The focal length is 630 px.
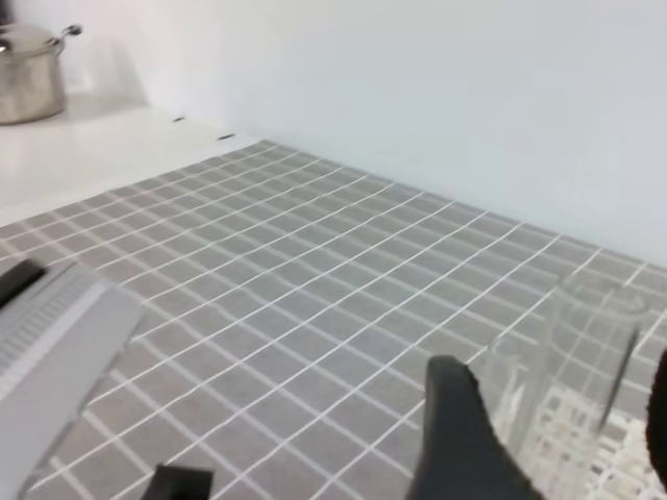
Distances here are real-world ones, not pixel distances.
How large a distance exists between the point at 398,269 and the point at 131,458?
33.5 centimetres

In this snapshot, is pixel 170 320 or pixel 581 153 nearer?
pixel 170 320

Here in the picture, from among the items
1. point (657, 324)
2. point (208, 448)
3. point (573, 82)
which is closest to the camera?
point (208, 448)

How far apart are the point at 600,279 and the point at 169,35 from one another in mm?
826

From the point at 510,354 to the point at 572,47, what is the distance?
0.33 m

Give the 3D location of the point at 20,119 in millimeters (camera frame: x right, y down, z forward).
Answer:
(-539, -265, 1141)

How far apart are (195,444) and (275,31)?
2.198 ft

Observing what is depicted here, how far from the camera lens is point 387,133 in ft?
2.81

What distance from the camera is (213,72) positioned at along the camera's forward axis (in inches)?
41.92

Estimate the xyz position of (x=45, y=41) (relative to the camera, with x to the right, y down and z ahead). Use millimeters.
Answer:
(-500, -409, 1153)

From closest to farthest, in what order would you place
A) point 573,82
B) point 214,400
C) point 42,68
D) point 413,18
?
point 214,400 → point 573,82 → point 413,18 → point 42,68

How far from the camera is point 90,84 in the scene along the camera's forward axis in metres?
1.36

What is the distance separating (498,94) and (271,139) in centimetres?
41.3

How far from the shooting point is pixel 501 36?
69.5 cm

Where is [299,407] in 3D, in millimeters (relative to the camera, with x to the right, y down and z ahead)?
(-17, 106, 480)

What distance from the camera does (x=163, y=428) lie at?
0.46 m

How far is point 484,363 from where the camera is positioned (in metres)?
0.53

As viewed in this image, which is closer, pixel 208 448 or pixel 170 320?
pixel 208 448

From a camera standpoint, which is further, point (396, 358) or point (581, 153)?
point (581, 153)

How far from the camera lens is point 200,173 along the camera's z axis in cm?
90.3

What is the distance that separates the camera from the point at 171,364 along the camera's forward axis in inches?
20.69

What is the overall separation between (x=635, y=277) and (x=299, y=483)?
0.43m

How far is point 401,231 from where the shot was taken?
740 millimetres
